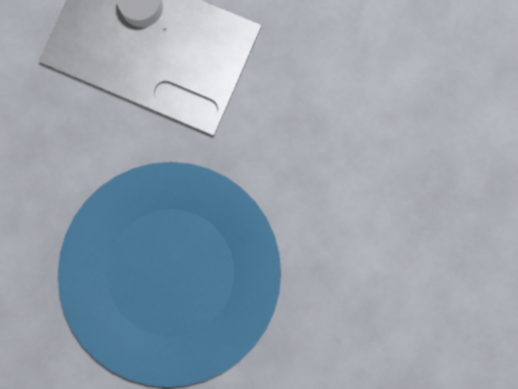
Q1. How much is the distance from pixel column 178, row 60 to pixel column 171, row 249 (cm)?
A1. 21

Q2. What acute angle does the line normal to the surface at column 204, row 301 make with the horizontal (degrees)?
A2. 90

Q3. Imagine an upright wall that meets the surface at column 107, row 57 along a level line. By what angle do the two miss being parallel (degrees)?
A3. 90

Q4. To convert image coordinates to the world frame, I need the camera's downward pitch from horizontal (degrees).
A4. 85

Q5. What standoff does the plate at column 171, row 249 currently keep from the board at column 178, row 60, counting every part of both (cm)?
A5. 4

